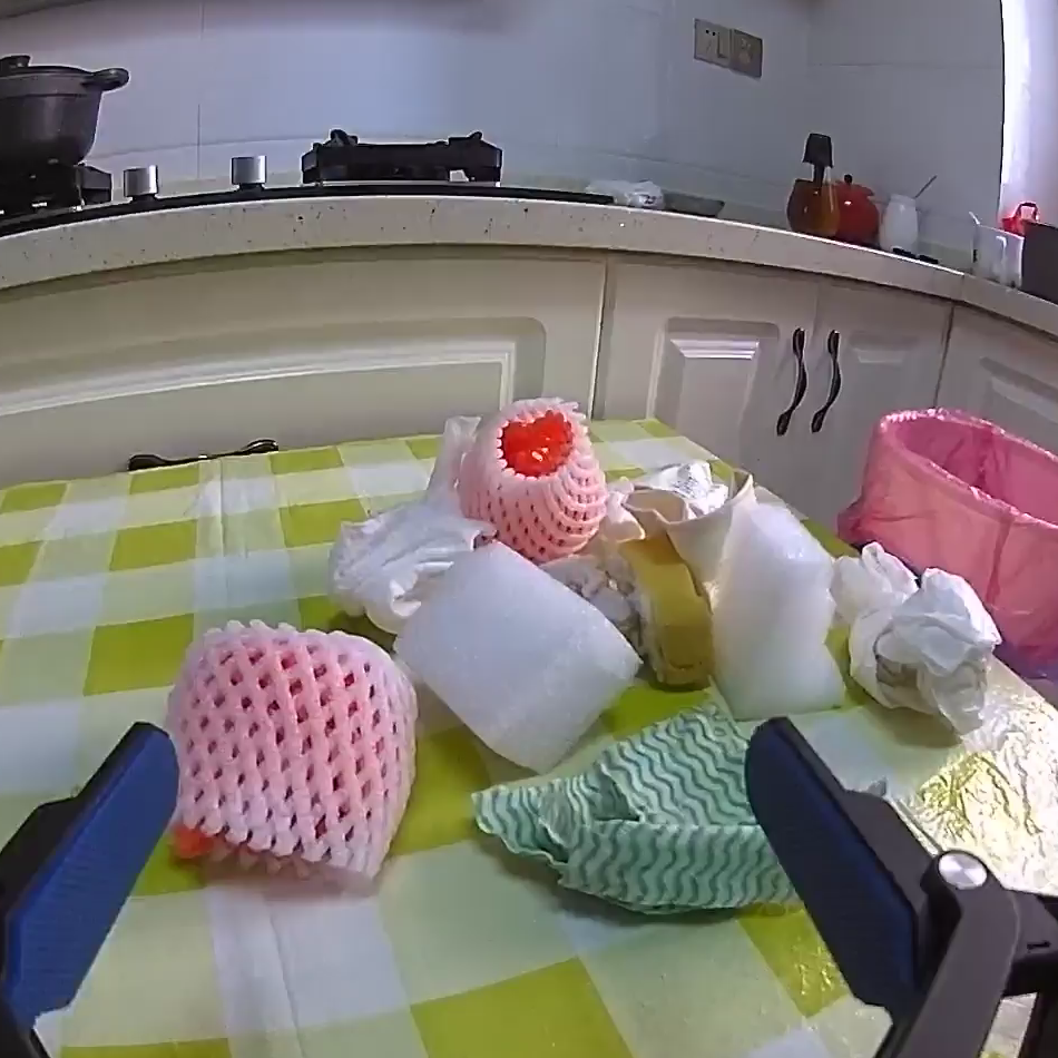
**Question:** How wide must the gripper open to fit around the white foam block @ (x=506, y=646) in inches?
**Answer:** 3.2

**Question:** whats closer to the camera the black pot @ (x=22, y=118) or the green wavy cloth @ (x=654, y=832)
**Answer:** green wavy cloth

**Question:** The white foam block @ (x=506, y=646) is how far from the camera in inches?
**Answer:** 9.4

